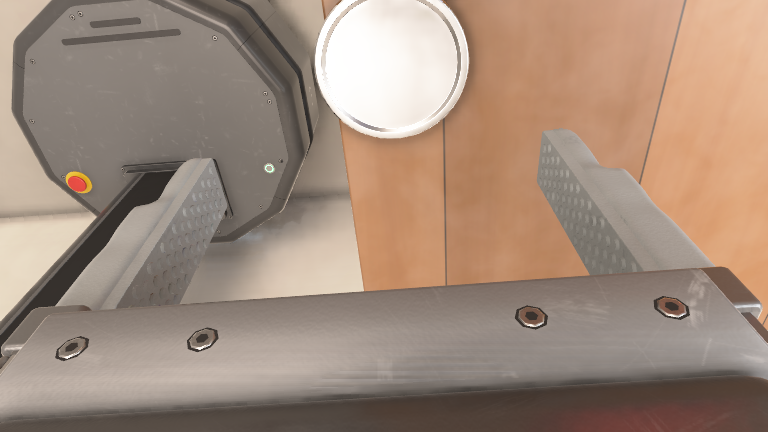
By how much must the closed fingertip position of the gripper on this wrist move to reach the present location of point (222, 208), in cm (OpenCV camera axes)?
(-5.5, 1.3, 0.2)

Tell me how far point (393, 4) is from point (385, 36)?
0.018 metres

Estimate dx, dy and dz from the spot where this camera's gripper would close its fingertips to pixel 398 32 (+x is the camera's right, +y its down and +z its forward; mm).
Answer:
(11, -91, 112)

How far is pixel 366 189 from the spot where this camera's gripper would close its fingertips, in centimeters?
18.0

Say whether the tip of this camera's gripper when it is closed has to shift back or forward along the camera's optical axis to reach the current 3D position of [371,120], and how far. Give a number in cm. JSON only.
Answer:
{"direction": "forward", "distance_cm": 14.2}

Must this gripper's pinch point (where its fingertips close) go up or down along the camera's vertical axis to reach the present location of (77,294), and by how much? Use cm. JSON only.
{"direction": "down", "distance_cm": 3.3}

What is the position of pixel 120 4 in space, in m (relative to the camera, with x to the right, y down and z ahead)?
(-0.409, -0.328, 0.728)

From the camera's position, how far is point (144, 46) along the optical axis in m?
0.763

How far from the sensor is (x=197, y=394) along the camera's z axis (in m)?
0.064

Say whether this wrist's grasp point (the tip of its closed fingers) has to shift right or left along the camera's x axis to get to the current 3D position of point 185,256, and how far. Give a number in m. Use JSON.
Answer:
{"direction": "left", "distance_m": 0.054}

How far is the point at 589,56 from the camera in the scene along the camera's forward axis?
28.9 cm

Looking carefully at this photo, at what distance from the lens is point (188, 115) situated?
82.8 cm

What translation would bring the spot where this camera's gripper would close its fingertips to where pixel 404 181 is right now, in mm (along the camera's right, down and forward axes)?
(17, -9, 176)

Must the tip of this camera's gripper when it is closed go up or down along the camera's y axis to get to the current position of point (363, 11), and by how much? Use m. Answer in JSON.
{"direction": "up", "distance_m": 0.101}

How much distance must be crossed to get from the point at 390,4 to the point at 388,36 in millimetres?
17

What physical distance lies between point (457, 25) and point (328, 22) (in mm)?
74

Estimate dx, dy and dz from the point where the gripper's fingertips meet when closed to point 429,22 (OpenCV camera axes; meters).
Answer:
(0.028, -0.096, 0.109)

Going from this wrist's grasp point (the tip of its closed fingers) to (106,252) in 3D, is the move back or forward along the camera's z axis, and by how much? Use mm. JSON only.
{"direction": "back", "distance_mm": 46}

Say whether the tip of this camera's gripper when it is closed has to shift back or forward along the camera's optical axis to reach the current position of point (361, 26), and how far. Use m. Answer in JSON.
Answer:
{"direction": "forward", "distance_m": 0.110}

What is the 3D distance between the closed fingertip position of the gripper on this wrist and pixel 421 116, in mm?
151
